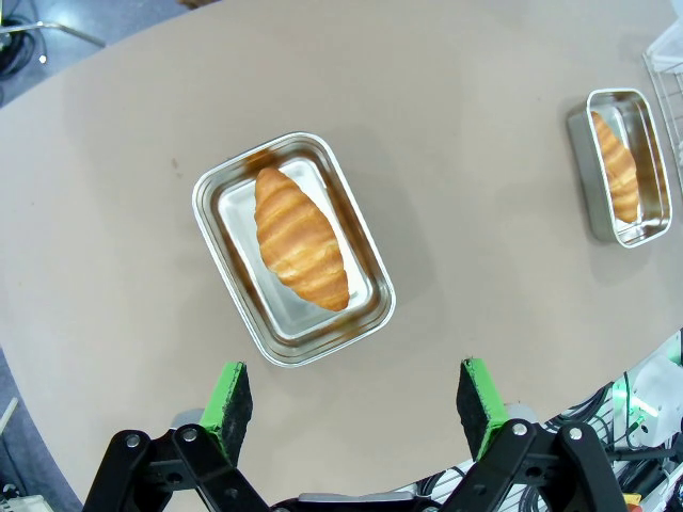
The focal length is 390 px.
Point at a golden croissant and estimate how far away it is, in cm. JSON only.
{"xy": [297, 240], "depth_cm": 32.8}
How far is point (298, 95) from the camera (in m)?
0.359
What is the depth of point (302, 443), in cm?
39.0
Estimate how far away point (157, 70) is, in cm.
34.1
